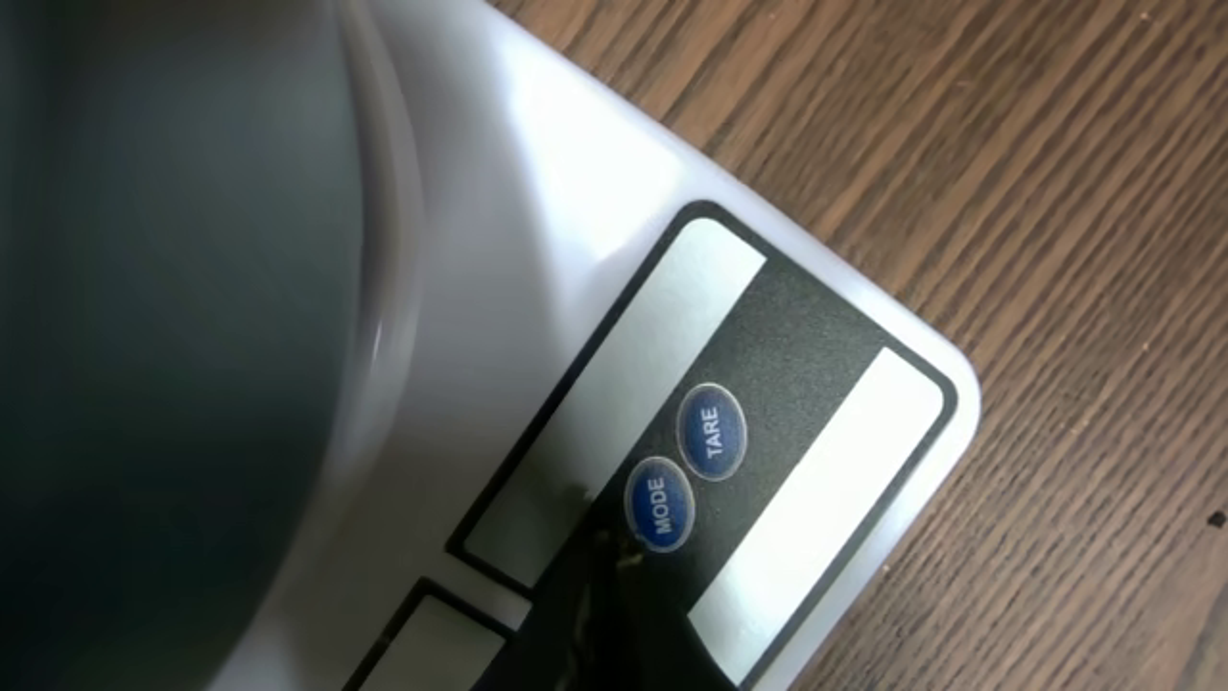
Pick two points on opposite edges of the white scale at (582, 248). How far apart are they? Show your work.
Physical size ≈ 9.7 cm
Edges: (358, 349), (952, 463)
Size in pixels = √((952 - 358)² + (463 - 349)²) = 605 px
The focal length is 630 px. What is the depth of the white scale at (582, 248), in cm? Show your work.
Distance = focal length × physical size / size in pixels = 630 × 9.7 / 605 = 10.1 cm
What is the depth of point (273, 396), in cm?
9.4
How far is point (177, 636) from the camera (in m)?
0.097
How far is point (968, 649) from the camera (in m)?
0.117
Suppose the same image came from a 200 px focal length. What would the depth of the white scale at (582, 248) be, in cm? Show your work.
Distance = focal length × physical size / size in pixels = 200 × 9.7 / 605 = 3.2 cm
